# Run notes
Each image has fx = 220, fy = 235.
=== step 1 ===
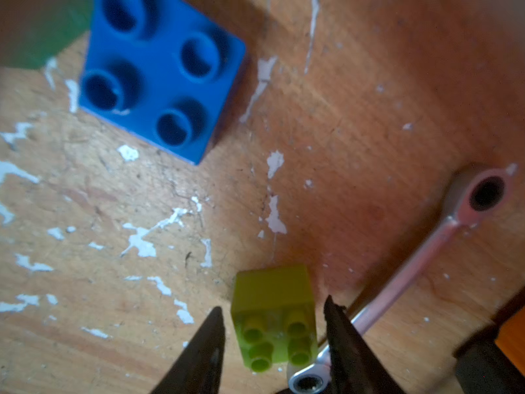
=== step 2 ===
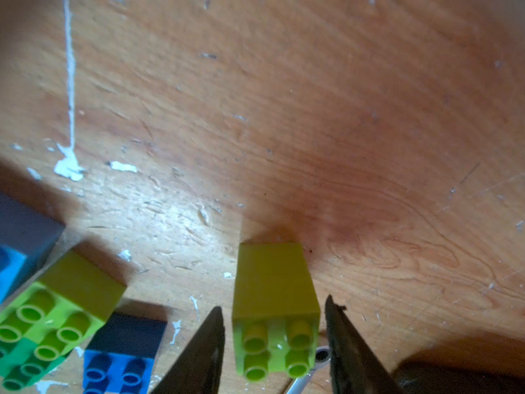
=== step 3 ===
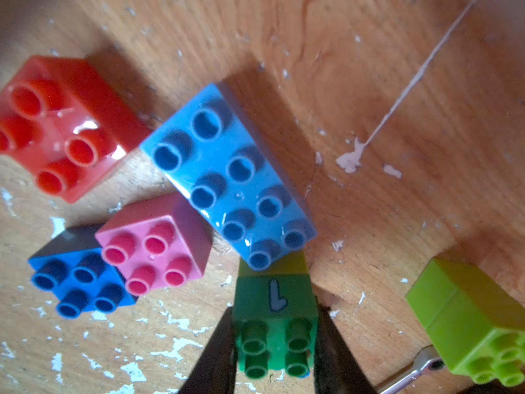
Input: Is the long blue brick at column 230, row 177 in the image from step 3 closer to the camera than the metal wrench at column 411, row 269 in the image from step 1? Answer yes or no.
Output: Yes.
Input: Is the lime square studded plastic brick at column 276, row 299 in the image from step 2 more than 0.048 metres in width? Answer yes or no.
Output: No.
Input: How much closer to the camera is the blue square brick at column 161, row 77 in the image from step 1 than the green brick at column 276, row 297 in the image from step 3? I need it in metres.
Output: 0.034 metres.
